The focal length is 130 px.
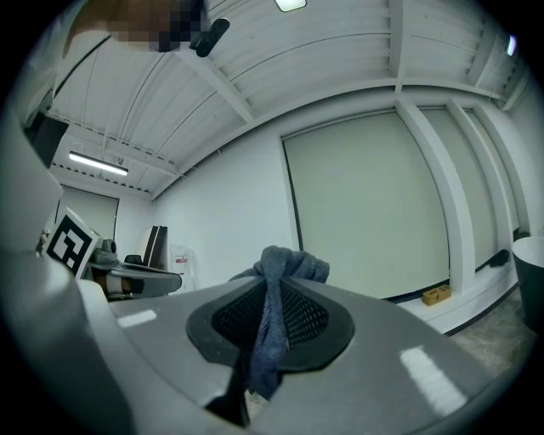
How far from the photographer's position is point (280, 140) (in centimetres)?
146.2

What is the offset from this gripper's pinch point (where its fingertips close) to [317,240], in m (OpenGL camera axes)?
(0.402, -0.202, -1.101)

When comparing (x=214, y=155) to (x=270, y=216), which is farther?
(x=214, y=155)

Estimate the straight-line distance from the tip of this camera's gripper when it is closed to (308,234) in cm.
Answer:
120.0

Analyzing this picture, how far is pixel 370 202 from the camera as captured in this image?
1034 mm

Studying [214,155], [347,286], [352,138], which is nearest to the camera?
[347,286]

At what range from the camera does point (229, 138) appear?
1.51m

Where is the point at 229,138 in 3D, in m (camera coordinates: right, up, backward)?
(-0.654, 1.036, -1.527)

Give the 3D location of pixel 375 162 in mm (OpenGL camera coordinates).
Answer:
(977, 522, -1037)

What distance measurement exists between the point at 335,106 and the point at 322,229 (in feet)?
4.51

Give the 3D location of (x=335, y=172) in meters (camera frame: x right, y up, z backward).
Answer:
(0.595, 0.440, -1.207)

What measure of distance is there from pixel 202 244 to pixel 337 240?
5.452 ft

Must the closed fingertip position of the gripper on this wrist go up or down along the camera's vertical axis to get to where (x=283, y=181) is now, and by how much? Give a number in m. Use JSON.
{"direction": "up", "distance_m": 0.384}

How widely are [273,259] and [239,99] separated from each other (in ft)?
5.40

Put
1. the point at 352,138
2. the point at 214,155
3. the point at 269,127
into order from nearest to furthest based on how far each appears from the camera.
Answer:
the point at 352,138
the point at 269,127
the point at 214,155

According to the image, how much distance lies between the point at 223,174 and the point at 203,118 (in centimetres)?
81.1

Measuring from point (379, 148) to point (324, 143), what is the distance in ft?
1.97

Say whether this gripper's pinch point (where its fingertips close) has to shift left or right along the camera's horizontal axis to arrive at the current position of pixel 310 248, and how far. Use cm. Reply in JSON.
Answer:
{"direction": "right", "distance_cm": 34.0}

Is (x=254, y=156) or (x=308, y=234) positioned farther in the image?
(x=254, y=156)

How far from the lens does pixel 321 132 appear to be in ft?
4.30

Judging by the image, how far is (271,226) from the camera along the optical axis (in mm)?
1207

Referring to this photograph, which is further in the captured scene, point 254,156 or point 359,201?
point 254,156

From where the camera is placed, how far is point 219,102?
113.2cm

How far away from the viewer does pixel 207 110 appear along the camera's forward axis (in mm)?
1200

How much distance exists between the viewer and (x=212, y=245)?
1501mm

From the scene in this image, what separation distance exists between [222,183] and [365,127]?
1.88m

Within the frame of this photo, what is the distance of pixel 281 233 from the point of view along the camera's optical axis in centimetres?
115.6
